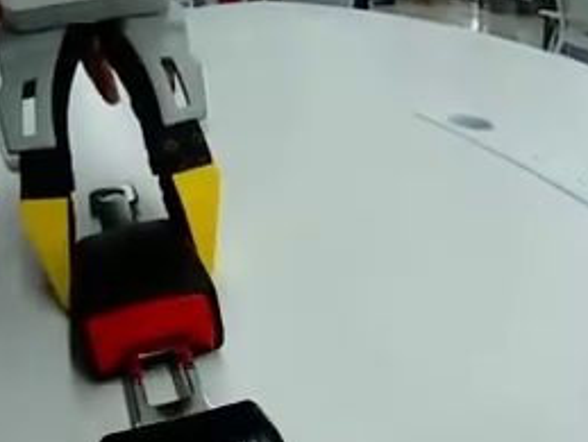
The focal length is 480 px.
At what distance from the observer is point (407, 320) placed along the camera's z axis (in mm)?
189

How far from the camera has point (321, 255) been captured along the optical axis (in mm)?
231

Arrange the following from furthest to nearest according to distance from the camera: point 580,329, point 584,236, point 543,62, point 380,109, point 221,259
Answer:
point 543,62 > point 380,109 > point 584,236 > point 221,259 > point 580,329

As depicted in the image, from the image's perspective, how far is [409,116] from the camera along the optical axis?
43.1 centimetres

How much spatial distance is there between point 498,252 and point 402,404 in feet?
0.387

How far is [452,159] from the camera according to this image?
13.56 inches

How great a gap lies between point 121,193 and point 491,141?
0.972 feet

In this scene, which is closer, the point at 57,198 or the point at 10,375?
the point at 10,375

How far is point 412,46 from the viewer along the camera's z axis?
0.735 meters

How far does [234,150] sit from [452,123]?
0.663ft

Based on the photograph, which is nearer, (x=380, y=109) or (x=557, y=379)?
(x=557, y=379)

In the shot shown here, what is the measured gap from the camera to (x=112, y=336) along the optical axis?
0.478 ft

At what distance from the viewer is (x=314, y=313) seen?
19.2 cm

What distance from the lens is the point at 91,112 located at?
47.5cm

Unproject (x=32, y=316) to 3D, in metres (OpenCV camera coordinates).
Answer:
(-0.113, 0.041, 0.184)

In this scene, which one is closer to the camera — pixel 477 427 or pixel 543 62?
pixel 477 427

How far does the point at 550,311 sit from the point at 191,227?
165 mm

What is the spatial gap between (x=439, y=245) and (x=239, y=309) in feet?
0.361

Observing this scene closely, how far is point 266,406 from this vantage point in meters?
0.150

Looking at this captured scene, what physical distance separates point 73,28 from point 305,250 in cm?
14.9

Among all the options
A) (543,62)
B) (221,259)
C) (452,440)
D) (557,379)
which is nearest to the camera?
(452,440)

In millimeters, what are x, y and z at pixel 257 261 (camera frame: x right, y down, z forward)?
(-17, 19, 224)

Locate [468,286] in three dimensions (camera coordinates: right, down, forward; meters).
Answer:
(0.081, 0.028, 0.210)
